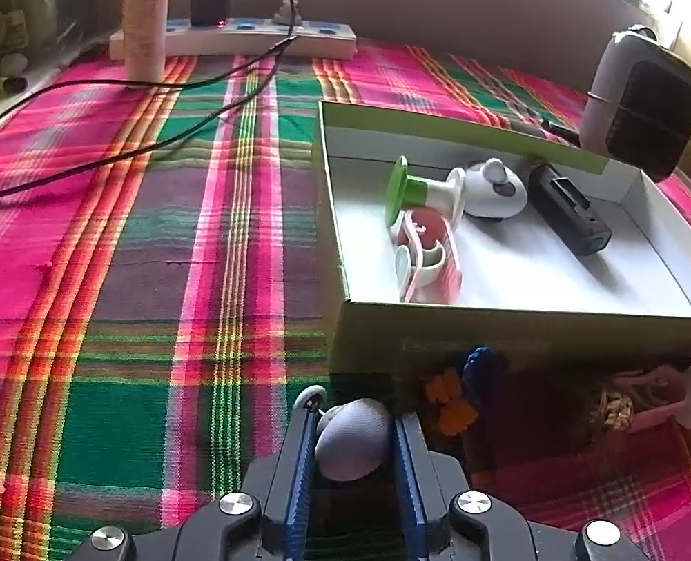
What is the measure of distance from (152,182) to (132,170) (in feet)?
0.067

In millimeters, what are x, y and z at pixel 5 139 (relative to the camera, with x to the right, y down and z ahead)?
(-244, -107, 222)

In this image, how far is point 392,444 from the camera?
4.26 inches

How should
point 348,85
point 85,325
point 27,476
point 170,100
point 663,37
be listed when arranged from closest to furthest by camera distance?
point 27,476 < point 85,325 < point 170,100 < point 348,85 < point 663,37

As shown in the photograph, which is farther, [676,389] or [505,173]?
[505,173]

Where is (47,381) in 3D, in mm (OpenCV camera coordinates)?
(-104, 33, 120)

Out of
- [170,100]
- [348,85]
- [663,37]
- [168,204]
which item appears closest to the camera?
[168,204]

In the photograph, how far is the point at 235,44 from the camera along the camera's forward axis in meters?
0.365

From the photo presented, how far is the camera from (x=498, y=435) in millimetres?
134

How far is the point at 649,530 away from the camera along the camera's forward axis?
10.9 centimetres

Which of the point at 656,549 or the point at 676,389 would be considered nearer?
the point at 656,549

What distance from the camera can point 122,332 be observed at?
14.0 cm

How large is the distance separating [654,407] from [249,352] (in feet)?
0.530

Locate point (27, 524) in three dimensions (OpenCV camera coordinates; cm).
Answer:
(-9.6, 7.0, 8.5)

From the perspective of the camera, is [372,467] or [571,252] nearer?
[372,467]

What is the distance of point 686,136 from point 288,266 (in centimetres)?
38.5

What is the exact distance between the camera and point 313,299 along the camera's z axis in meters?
0.163

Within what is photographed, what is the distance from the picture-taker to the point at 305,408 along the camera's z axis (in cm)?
11.6

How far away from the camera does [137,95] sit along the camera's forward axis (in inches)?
11.02

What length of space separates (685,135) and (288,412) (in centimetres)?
41.3

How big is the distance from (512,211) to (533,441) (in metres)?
0.123

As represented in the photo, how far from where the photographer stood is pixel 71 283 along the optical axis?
0.150m

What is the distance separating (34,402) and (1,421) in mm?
15
